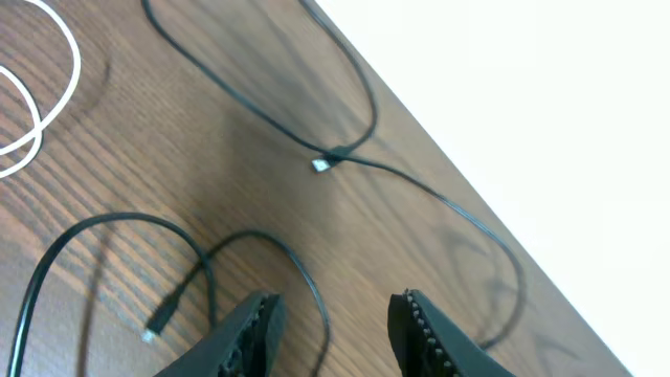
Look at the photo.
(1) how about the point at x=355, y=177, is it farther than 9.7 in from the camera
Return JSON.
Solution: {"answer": true}
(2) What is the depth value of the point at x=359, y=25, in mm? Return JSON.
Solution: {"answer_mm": 391}
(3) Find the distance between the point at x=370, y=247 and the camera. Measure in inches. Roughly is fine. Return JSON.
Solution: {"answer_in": 13}
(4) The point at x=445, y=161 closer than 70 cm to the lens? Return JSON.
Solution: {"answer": true}
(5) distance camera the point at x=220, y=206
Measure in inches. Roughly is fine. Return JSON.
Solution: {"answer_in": 11}
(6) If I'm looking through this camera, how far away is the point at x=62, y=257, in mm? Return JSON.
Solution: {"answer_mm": 210}
